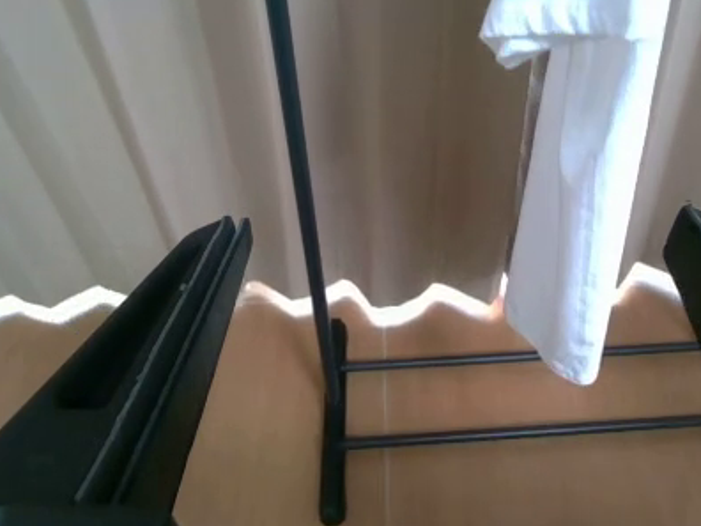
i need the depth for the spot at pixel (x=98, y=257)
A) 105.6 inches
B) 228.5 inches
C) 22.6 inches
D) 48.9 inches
D
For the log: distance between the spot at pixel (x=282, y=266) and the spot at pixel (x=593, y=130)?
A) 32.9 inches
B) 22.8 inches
A
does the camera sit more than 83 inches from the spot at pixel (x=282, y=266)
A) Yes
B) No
B
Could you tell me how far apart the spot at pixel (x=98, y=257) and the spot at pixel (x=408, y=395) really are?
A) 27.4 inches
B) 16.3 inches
A
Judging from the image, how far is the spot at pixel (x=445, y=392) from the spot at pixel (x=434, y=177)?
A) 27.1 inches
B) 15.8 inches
B
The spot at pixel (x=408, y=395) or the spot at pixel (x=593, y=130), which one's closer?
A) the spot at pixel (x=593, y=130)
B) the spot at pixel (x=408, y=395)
A
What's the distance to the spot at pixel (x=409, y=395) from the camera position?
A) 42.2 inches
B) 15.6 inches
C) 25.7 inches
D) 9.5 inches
A
